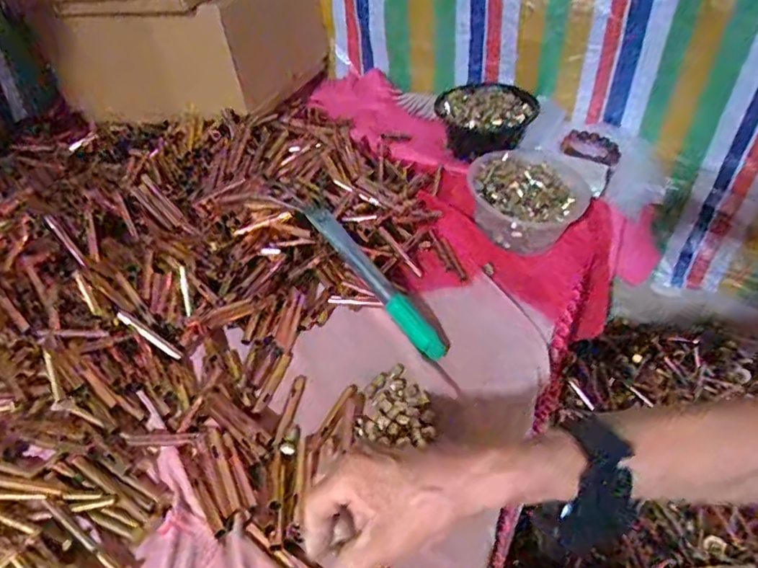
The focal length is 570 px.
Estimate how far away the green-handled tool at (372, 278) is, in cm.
68.0
